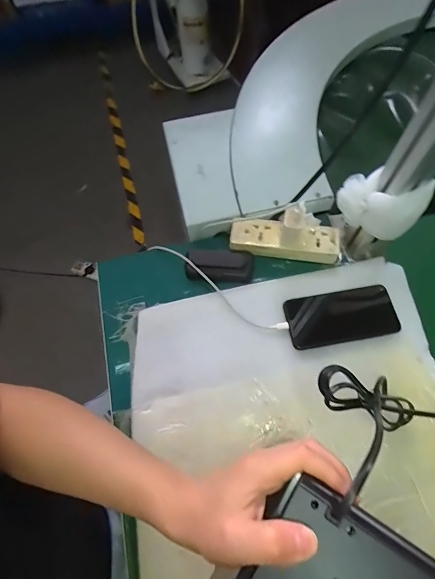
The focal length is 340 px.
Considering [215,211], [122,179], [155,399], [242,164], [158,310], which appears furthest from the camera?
[122,179]

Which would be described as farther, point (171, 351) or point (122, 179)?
point (122, 179)

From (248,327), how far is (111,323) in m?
0.209

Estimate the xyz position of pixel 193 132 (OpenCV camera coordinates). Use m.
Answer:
(-0.045, -0.295, 0.628)

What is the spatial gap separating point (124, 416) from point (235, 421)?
0.149m

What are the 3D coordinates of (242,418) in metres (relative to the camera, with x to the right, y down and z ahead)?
(0.033, 0.171, 0.444)

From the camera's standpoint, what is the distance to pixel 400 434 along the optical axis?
42.3 cm

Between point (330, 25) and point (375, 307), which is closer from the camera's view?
point (375, 307)

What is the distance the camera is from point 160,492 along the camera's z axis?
28.9cm

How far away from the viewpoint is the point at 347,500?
226 mm

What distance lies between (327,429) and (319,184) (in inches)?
14.53

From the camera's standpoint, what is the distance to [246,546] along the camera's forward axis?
0.226m

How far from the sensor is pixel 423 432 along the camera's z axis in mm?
426

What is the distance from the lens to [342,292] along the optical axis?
1.641 ft

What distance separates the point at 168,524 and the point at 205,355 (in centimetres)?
22.7

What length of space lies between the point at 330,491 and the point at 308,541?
38mm

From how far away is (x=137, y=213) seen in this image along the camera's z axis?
165.9cm

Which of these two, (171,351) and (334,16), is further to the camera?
(334,16)

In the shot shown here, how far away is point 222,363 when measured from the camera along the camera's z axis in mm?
473

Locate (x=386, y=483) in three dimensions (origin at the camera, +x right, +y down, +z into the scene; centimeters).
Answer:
(20.4, 23.5, 40.4)

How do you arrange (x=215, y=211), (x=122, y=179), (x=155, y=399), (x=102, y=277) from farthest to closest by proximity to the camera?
(x=122, y=179) → (x=215, y=211) → (x=102, y=277) → (x=155, y=399)

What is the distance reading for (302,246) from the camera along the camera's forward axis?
0.519 meters

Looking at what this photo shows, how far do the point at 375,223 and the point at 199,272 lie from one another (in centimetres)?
26.0
